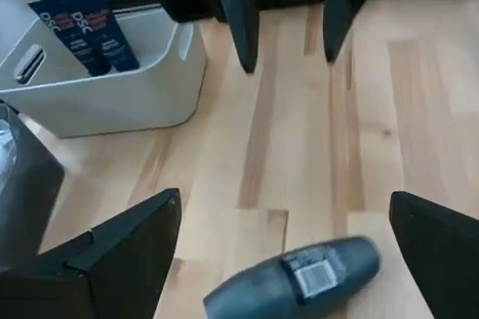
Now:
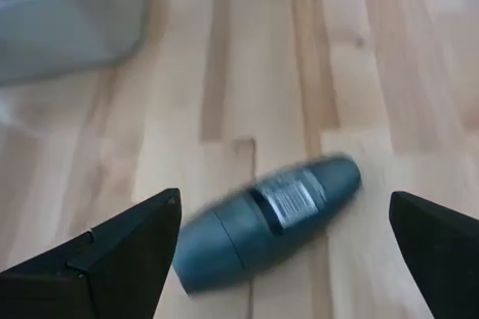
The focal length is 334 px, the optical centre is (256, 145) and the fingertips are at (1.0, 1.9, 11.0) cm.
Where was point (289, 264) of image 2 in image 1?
out of view
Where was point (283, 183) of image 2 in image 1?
[310, 257]
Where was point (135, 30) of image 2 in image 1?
[192, 104]
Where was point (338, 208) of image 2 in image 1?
[357, 289]
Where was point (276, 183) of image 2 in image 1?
[304, 257]
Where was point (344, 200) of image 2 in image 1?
[363, 282]
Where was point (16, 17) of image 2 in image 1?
[103, 92]
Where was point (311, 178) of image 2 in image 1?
[335, 255]
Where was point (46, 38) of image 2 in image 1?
[121, 106]
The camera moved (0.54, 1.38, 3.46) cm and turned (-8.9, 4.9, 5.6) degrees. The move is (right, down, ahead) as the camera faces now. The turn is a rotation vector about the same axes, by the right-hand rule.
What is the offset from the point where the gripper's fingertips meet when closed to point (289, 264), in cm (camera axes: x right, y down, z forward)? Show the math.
In image 1: out of view, so can't triangulate
Depth by eye ≈ 18.7 cm
Right of the camera = (x - centre x) × depth / focal length = (289 - 256) × 18.7 / 334 = 1.8 cm
Down from the camera = (y - centre y) × depth / focal length = (264 - 145) × 18.7 / 334 = 6.7 cm
Offset = (right, down, depth) - fingertips = (1.8, 6.7, 18.7) - (1.0, 1.9, 11.0) = (0.8, 4.8, 7.7) cm
Between the fingers? no
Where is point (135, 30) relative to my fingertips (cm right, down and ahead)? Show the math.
In image 1: (192, 104)
Lens distortion: small
Without the rotation = (192, 104) rotated by (8.9, -4.9, -5.6) degrees = (153, 57)
Shift in y = 57 - 30 = 27 px
Pixels from centre = 57 - 145 = -88 px
Depth = (focal length × move down - pixels from centre × move ahead) / shift = (334 × 1.38 - (-88) × 3.46) / 27 = (460.92 - (-304.48)) / 27 = 765.4 / 27 = 28.3 cm
Right of the camera ≈ -10.3 cm
Down from the camera ≈ -9.9 cm
Offset = (right, down, depth) - fingertips = (-10.3, -9.9, 28.3) - (1.0, 1.9, 11.0) = (-11.3, -11.8, 17.3) cm
Between the fingers? no
